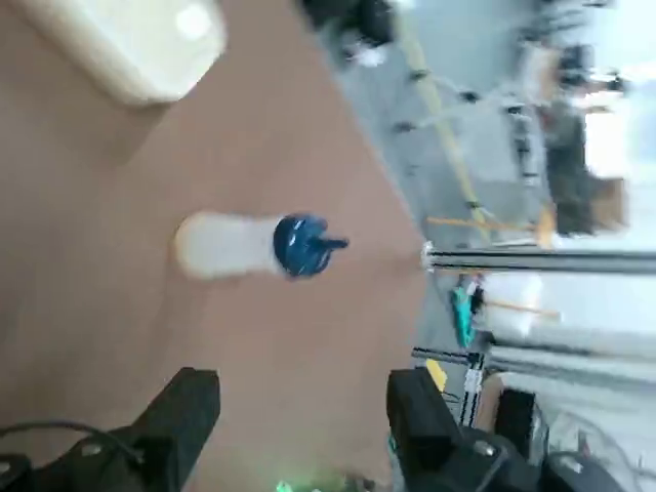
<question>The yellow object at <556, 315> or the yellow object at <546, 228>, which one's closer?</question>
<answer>yellow object at <546, 228></answer>
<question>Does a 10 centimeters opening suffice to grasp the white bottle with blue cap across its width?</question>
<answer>yes</answer>
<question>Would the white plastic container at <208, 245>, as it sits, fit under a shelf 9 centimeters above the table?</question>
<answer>no</answer>
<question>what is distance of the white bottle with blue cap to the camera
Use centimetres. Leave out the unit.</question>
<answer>41.1</answer>
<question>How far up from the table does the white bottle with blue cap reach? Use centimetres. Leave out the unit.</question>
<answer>17.2</answer>
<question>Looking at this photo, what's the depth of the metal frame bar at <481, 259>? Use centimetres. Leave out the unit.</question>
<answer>90.5</answer>
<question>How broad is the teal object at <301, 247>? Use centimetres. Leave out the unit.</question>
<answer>6.0</answer>
